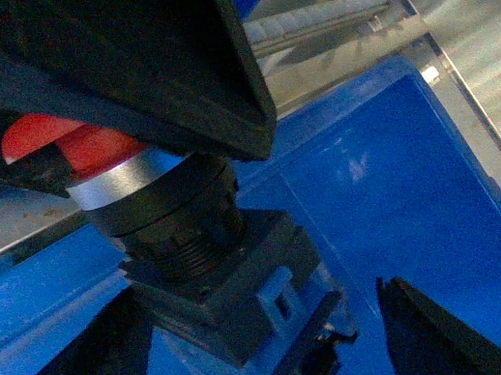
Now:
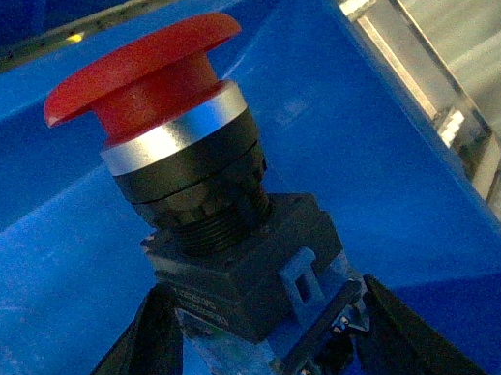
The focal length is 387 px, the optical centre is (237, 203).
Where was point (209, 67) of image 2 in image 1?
moved
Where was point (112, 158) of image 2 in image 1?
moved
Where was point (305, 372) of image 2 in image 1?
on the gripper
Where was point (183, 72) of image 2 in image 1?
moved
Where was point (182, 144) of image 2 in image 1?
moved
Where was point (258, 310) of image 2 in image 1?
on the gripper
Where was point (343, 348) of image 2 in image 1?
on the gripper
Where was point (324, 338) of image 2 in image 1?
on the gripper
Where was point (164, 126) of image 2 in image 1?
moved
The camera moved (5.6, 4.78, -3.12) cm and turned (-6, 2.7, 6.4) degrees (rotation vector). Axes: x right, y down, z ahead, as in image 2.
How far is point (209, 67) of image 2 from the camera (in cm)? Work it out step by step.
Same point in image 1: it moved, so can't triangulate
Depth ≈ 7.6 cm
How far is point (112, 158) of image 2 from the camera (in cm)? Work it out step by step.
Same point in image 1: it moved, so can't triangulate
Depth ≈ 7.3 cm
